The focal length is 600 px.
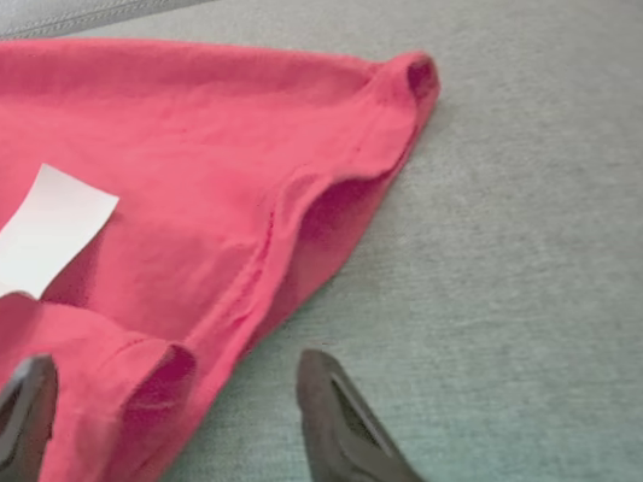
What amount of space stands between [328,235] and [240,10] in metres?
0.207

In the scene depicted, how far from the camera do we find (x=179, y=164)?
190mm

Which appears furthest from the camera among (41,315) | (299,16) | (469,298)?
(299,16)

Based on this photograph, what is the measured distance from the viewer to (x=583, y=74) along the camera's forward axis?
0.235 metres

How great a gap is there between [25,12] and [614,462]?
22.25 inches

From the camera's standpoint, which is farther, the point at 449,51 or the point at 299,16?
the point at 299,16

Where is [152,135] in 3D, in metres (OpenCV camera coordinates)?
(-0.059, -0.038, 0.209)

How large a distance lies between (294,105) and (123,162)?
0.065 m

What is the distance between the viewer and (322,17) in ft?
0.984

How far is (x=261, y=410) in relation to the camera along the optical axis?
0.426ft

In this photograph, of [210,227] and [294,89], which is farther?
[294,89]

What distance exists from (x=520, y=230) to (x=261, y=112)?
94 mm

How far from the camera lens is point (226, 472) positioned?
119 mm

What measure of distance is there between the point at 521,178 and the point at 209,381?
0.111 metres

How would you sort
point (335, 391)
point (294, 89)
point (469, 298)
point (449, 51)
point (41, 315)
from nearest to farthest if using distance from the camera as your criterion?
point (335, 391) → point (41, 315) → point (469, 298) → point (294, 89) → point (449, 51)

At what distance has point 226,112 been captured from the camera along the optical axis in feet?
0.711

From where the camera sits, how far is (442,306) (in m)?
0.153

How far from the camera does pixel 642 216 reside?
17.6cm

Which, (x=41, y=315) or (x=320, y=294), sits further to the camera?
(x=320, y=294)

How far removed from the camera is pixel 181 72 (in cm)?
22.4

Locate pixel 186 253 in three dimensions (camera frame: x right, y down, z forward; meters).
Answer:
(-0.034, 0.003, 0.152)

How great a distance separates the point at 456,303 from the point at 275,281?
4.4cm

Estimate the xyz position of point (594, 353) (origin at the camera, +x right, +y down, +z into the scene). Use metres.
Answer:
(0.057, 0.025, 0.143)
